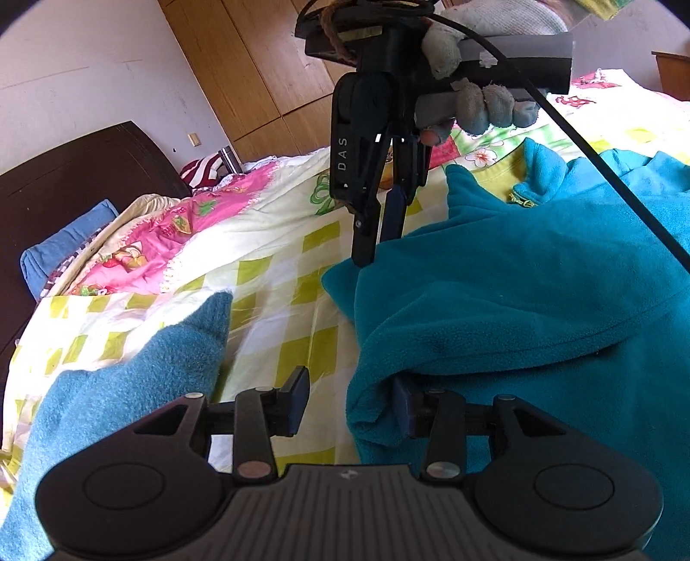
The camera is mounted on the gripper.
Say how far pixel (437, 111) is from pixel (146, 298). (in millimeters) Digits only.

511

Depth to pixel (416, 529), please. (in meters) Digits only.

0.043

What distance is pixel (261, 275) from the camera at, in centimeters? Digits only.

41.9

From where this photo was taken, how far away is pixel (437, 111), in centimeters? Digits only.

18.2

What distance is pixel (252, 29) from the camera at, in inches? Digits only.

59.2

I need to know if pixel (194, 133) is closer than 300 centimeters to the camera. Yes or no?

yes

